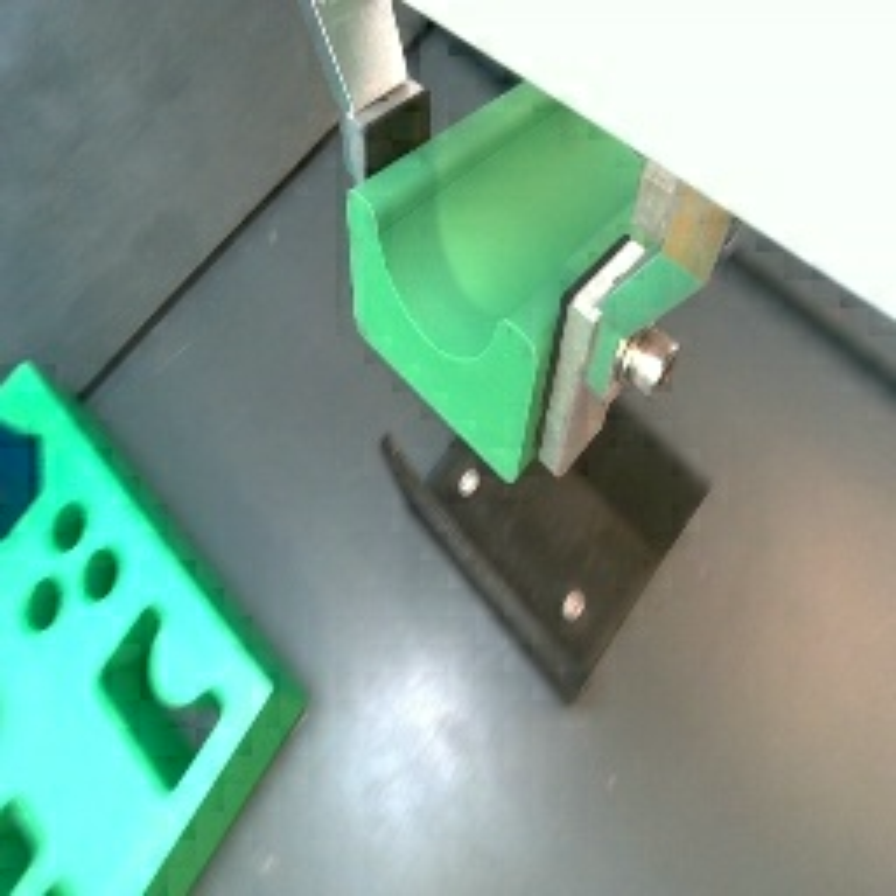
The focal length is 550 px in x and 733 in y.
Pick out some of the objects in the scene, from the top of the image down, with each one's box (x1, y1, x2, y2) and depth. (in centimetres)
green board with holes: [0, 364, 304, 896]; 27.6 cm
black metal bracket: [382, 406, 707, 700]; 29.5 cm

